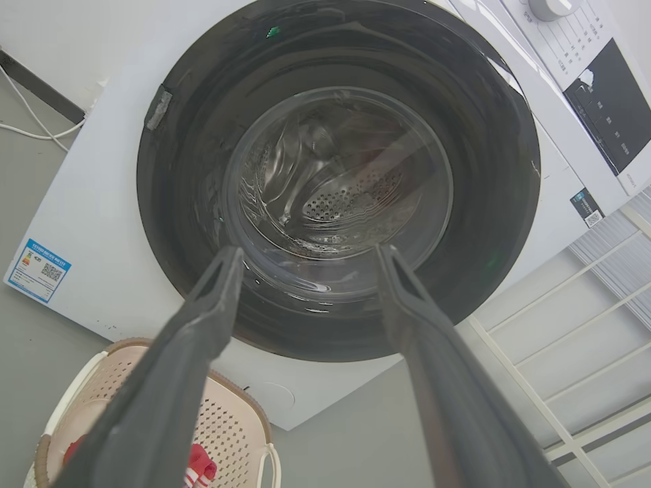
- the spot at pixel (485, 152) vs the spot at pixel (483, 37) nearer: the spot at pixel (483, 37)
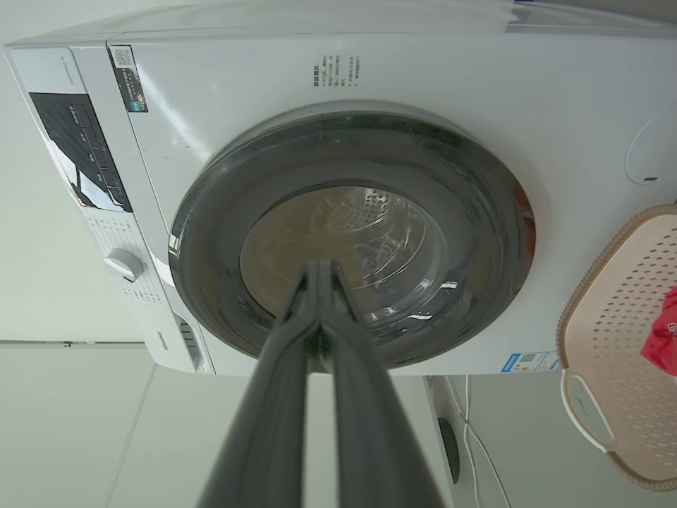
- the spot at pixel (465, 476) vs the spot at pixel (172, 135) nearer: the spot at pixel (172, 135)
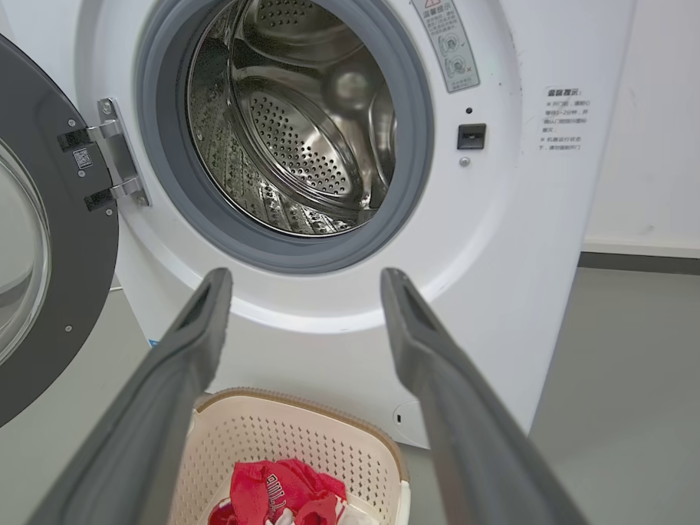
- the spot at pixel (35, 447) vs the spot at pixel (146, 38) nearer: the spot at pixel (146, 38)
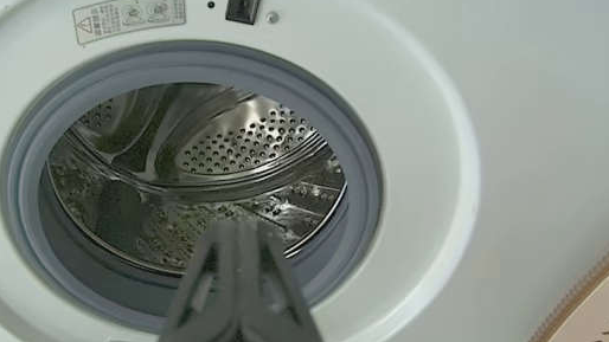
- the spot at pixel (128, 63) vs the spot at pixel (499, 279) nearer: the spot at pixel (128, 63)
